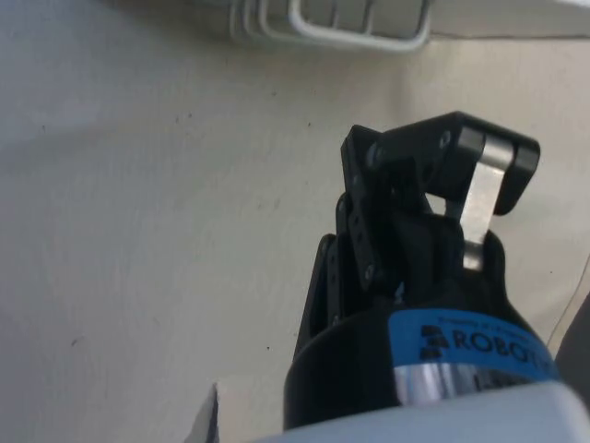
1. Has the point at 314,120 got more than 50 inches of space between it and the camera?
No
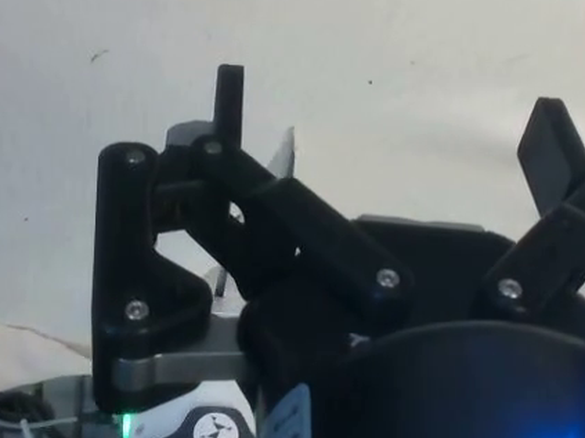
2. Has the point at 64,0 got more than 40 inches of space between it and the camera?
No
